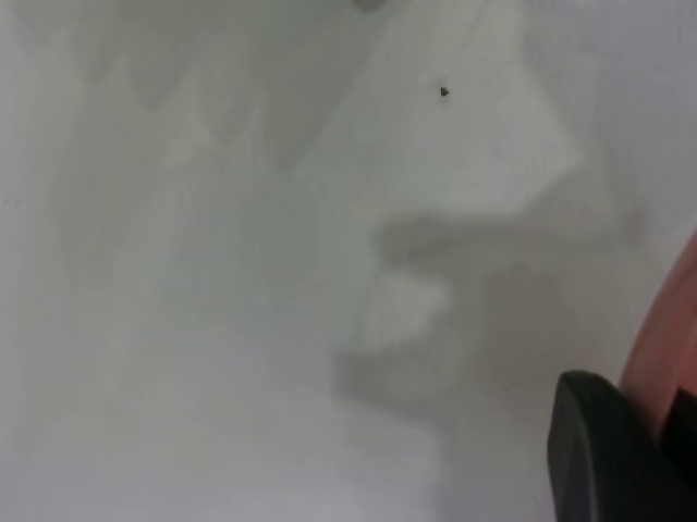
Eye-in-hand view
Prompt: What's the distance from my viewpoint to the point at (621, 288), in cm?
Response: 33.6cm

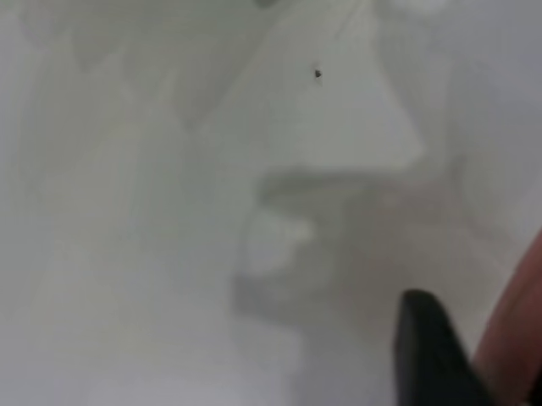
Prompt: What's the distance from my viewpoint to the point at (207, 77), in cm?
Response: 34.5cm

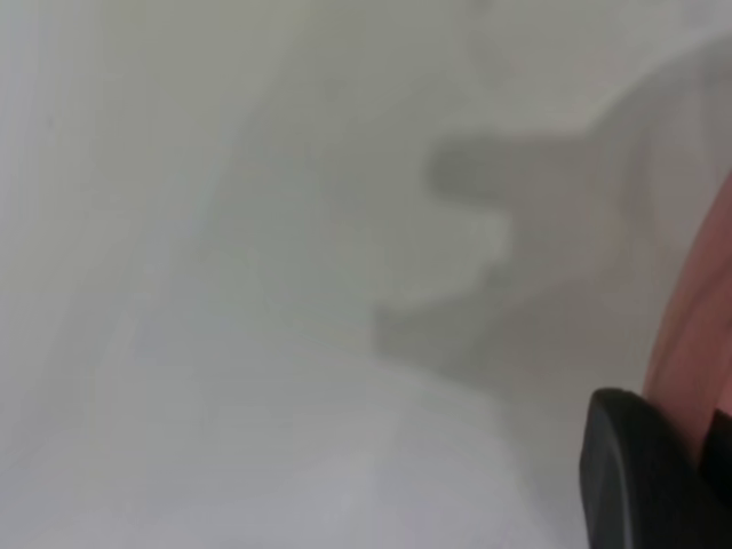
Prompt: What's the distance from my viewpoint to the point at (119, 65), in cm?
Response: 33.7cm

